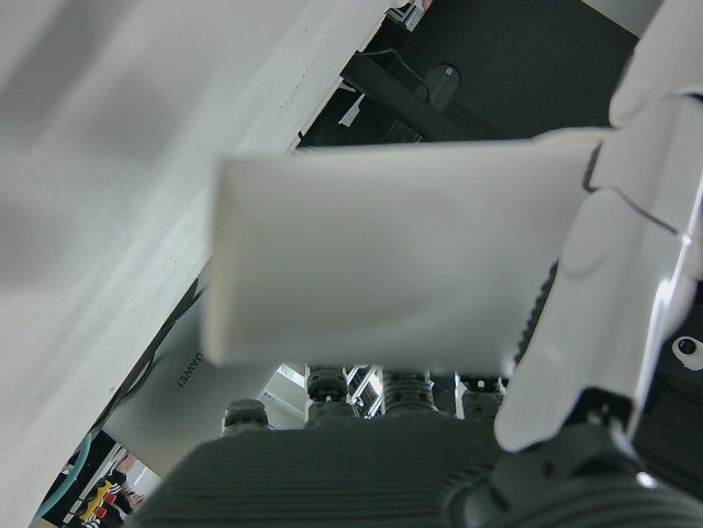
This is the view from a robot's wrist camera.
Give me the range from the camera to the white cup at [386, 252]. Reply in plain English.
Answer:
About 11.3cm from the camera.
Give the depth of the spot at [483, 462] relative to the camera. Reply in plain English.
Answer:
That's 9.3cm.
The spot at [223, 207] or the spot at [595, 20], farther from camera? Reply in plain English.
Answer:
The spot at [595, 20] is the more distant one.
